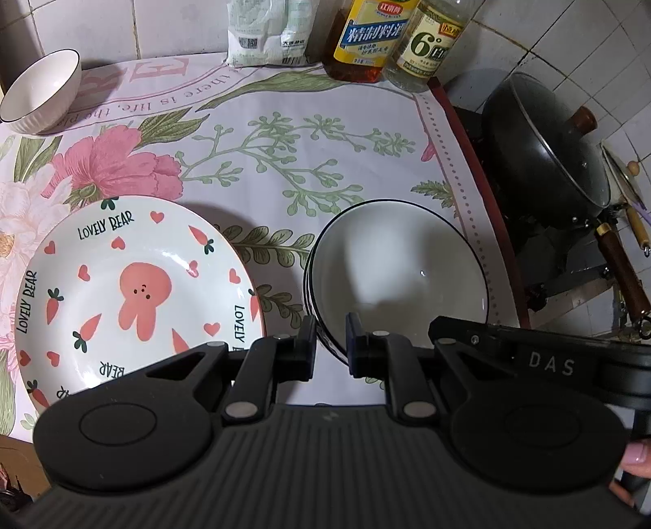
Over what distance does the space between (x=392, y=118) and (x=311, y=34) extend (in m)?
0.15

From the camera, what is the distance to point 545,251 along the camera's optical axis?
0.44m

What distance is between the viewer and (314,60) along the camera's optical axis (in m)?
0.35

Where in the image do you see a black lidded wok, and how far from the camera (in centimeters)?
(545, 147), 28.3 centimeters

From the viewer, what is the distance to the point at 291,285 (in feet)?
0.81

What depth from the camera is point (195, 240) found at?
0.652 feet

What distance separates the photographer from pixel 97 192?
220 millimetres

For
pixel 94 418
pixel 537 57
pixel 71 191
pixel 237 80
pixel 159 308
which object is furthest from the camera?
pixel 537 57

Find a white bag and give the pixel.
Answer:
(268, 32)

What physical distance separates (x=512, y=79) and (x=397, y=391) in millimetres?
454

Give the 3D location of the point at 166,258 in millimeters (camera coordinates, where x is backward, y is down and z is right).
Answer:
(-200, 5, -119)

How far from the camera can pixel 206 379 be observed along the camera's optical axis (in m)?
0.07

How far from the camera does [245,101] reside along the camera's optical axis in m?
0.30

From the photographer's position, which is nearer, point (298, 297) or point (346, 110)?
point (298, 297)

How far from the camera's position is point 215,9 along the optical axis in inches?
10.18

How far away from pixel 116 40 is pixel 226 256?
34.3 centimetres

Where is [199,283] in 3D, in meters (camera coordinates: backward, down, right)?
(-0.202, 0.023, -0.092)

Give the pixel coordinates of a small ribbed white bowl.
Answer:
(42, 92)

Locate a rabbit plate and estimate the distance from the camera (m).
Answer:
(130,293), 0.185 m

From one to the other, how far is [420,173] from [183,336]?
0.954 feet

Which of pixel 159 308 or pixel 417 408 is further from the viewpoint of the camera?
pixel 159 308
